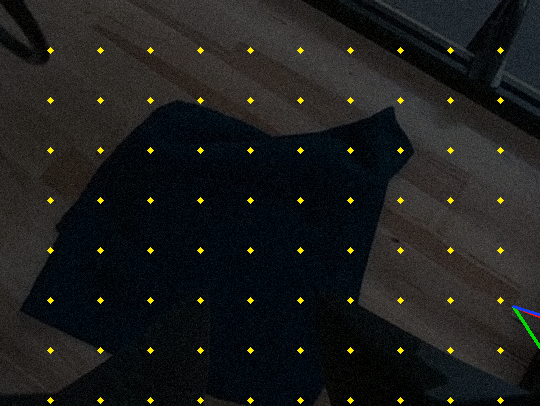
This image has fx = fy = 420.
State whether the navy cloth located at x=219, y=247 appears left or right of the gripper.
Left.

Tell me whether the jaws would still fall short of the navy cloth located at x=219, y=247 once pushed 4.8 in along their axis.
Yes.

